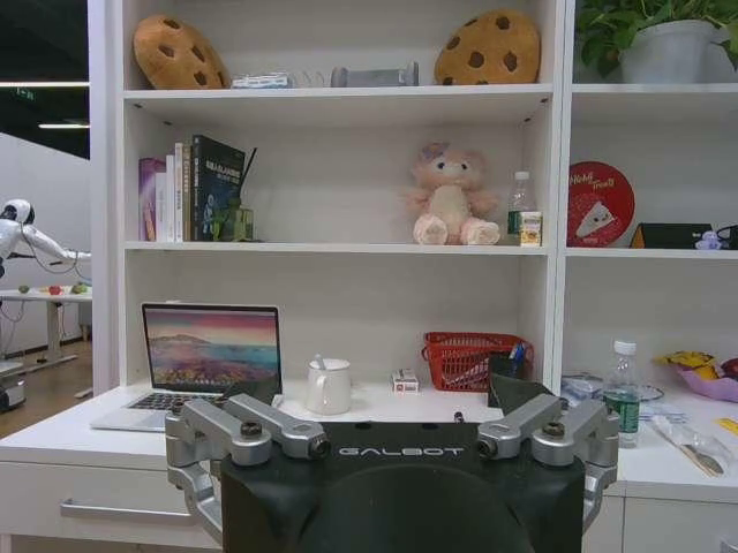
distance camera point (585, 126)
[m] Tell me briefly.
I'd estimate 1.163 m.
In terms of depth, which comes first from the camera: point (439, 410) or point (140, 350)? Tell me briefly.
That would be point (439, 410).
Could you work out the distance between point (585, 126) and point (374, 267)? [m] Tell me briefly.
About 0.662 m, straight-line.
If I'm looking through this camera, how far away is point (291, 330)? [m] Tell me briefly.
It's 1.267 m away.
